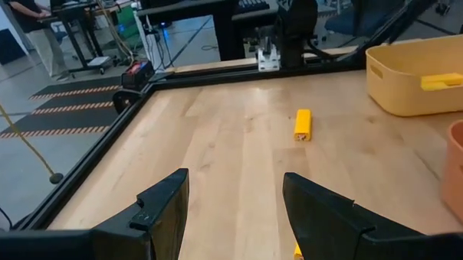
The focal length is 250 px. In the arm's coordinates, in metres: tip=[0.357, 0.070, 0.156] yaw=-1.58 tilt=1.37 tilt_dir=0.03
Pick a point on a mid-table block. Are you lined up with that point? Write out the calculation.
Mid-table block: pixel (302, 125)
Where the gripper would land if lowered straight down: below the image
Offset right in the image: about 0.098 m
Offset up in the image: about 0.274 m
Image right, in the arm's axes = (cos(yaw), sin(yaw)) = (cos(-1.58), sin(-1.58)) = (-0.009, -1.000)
Image up, in the arm's axes = (-sin(yaw), cos(yaw)) = (1.000, -0.009)
Move = offset right * image right + offset up * image up = 0.098 * (-0.009, -1.000) + 0.274 * (1.000, -0.009) = (0.273, -0.100) m
Target = tip + move = (0.357, 0.070) + (0.273, -0.100) = (0.630, -0.030) m
Length of the move = sqrt(0.273^2 + (-0.100)^2) = 0.291 m
Lined up (within 0.02 m)? 0.291 >= 0.02, so no
